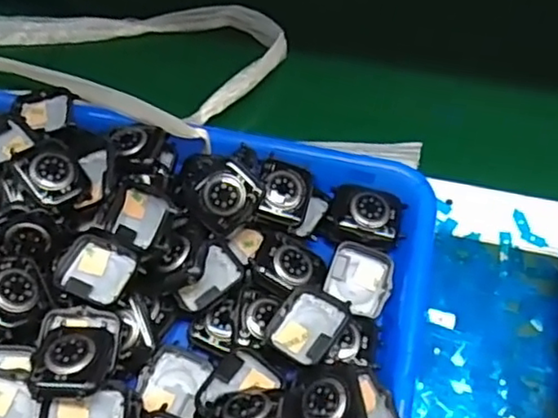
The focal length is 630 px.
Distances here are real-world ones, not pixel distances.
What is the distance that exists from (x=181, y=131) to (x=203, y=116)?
0.04 metres

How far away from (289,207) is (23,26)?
282 millimetres

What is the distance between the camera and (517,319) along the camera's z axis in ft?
1.25

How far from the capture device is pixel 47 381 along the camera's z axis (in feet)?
1.02

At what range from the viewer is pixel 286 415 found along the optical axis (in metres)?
0.32

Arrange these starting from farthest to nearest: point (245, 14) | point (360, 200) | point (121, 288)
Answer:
1. point (245, 14)
2. point (360, 200)
3. point (121, 288)

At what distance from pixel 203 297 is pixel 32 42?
279 millimetres

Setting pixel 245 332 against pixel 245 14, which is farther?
pixel 245 14

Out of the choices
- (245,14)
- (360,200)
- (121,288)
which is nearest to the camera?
(121,288)

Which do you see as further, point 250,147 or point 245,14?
point 245,14

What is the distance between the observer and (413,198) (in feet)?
1.29

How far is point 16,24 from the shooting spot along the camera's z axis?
50.2 cm

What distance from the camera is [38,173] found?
0.37m

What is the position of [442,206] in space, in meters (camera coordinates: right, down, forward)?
(0.108, -0.002, 0.418)

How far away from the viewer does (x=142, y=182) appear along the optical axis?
39.3 cm

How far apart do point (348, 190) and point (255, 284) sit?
0.08 metres

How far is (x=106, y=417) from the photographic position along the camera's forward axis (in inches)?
12.57

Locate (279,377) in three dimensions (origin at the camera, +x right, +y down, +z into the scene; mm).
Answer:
(0, 91, 342)

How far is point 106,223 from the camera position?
378 millimetres

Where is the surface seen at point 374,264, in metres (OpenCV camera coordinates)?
(0.058, 0.034, 0.386)

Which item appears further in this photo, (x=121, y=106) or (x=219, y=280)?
(x=121, y=106)

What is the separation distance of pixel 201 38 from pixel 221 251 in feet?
0.72

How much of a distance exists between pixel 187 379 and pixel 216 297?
0.05 metres
